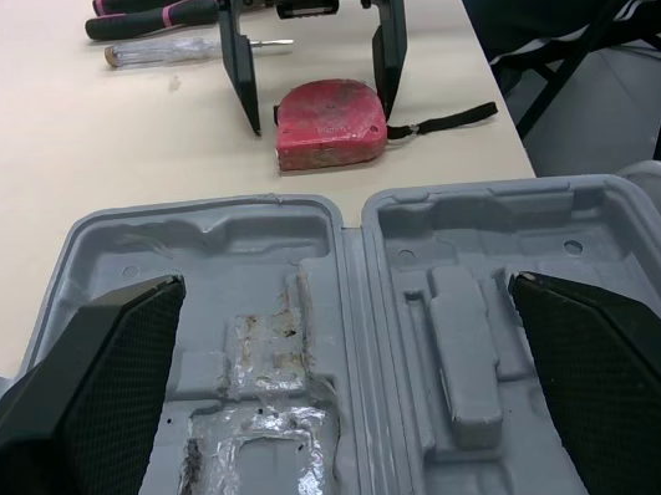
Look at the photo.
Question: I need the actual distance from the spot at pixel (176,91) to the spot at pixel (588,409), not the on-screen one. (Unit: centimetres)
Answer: 31.1 centimetres

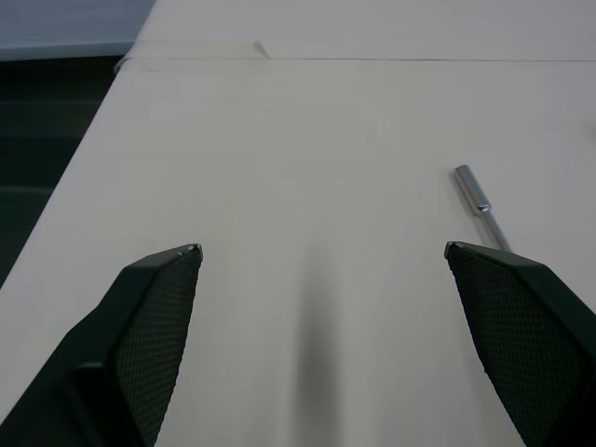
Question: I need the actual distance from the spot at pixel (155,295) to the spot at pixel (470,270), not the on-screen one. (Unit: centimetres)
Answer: 7.3 centimetres

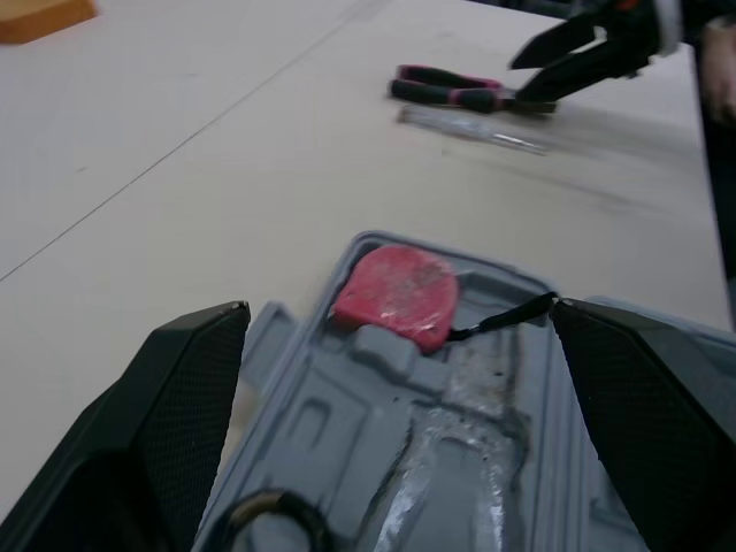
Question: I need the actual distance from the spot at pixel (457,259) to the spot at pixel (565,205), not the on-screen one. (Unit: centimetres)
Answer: 12.4 centimetres

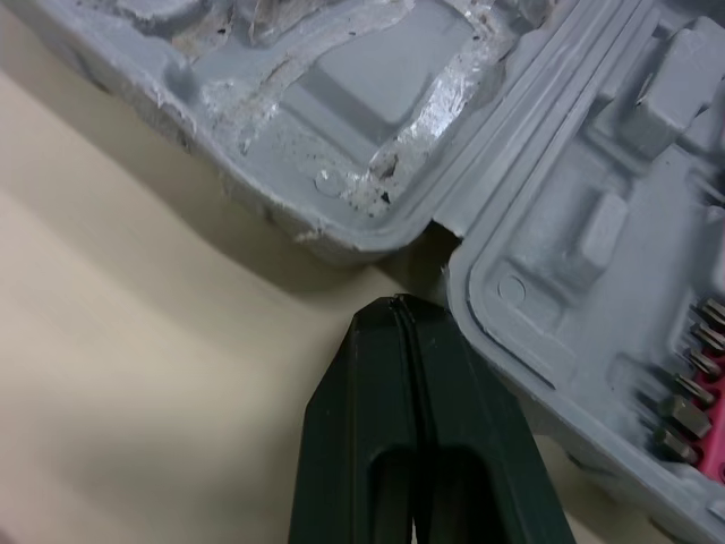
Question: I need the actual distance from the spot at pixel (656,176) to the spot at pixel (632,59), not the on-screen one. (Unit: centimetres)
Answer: 3.5 centimetres

